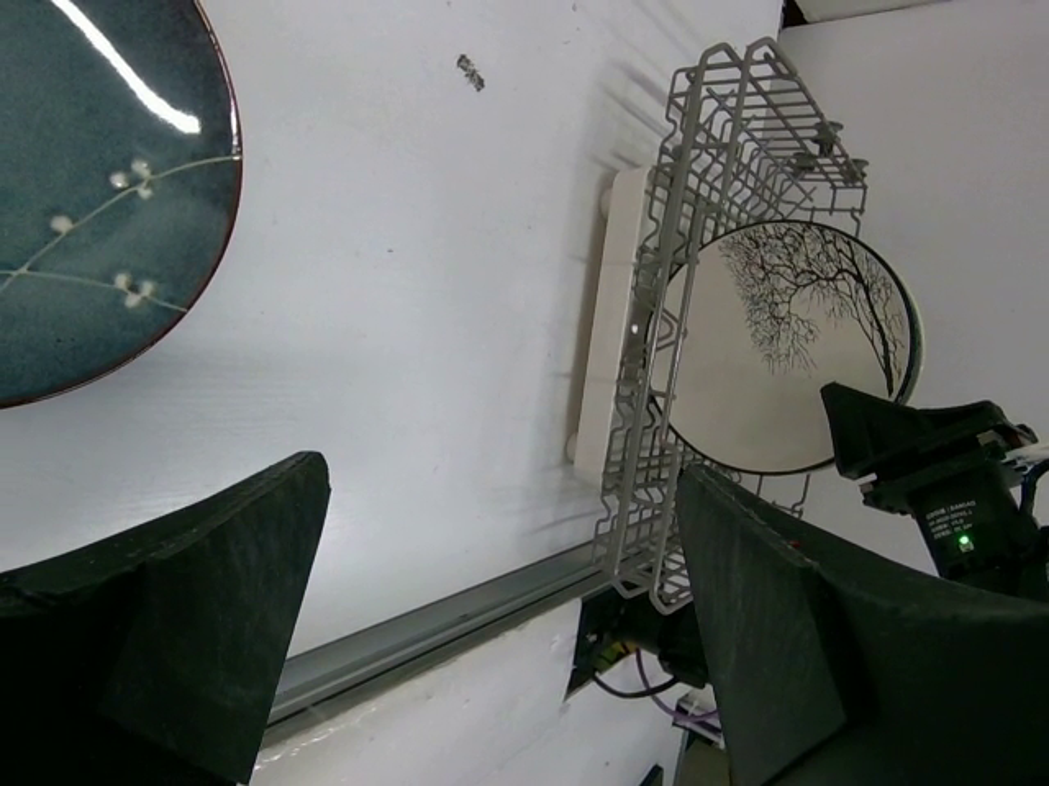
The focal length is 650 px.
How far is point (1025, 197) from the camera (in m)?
0.75
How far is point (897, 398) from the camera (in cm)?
49.6
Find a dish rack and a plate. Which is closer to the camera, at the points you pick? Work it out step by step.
Dish rack: at (751, 154), depth ≈ 70.4 cm
Plate: at (799, 310), depth ≈ 53.9 cm
Comparison: 53.9 < 70.4
Closer to the camera: plate
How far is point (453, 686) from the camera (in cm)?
53.1
